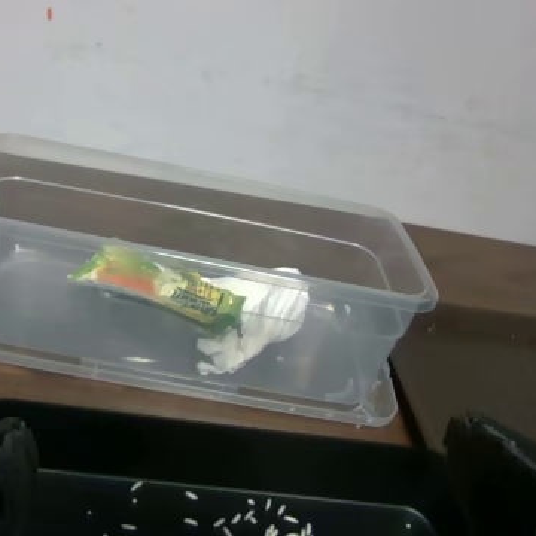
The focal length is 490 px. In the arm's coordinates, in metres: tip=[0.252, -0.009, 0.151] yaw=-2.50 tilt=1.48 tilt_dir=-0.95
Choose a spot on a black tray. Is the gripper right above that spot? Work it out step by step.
Black tray: pixel (364, 489)
Going straight down, the gripper lands: below the picture
Offset right in the picture ≈ 0.105 m
Offset up in the picture ≈ 0.102 m
Picture right, in the arm's axes = (cos(yaw), sin(yaw)) = (cos(-2.50), sin(-2.50)) = (-0.801, -0.598)
Picture up, in the arm's axes = (-sin(yaw), cos(yaw)) = (0.598, -0.801)
Move = offset right × picture right + offset up × picture up = 0.105 × (-0.801, -0.598) + 0.102 × (0.598, -0.801) = (-0.023, -0.144) m
Target = tip + move = (0.252, -0.009) + (-0.023, -0.144) = (0.229, -0.153) m
Length of the move = √((-0.023)² + (-0.144)²) = 0.146 m
Lined up (within 0.02 m)? 0.146 ≥ 0.02, so no
